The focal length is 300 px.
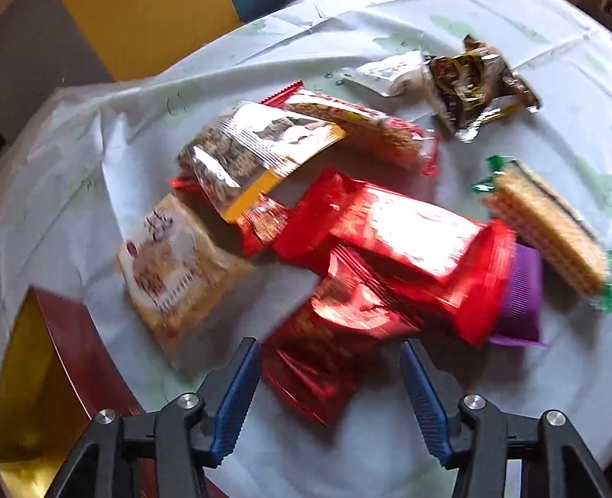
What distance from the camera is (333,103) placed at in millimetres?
164

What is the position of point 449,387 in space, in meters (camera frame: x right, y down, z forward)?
(0.043, 0.042, 0.076)

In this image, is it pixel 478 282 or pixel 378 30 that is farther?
pixel 378 30

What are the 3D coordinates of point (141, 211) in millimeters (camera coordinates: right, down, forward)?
(-124, -29, 196)

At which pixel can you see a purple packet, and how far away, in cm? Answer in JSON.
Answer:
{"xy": [522, 294], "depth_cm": 10.3}

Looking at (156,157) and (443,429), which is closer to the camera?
(443,429)

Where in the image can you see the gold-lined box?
[24, 400]

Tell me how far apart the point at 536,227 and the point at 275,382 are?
15.2cm

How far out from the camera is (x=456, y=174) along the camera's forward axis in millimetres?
162

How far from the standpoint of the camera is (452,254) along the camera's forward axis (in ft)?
0.381

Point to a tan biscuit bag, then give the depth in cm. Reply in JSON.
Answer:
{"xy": [168, 260], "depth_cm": 14.9}

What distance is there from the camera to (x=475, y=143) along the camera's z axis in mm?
168

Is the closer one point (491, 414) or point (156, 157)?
point (491, 414)

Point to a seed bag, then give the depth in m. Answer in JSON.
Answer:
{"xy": [250, 149], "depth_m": 0.153}

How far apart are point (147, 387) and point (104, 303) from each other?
0.235ft

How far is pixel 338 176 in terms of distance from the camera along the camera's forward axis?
0.509 ft

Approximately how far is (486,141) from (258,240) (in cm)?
16.5

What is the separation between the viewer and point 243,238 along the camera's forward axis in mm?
150

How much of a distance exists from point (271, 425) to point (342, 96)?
0.217m

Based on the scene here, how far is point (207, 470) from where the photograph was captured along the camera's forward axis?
0.420 feet

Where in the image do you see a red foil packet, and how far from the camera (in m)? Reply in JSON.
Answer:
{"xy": [327, 351], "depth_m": 0.124}

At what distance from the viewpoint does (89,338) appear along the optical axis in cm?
16.3
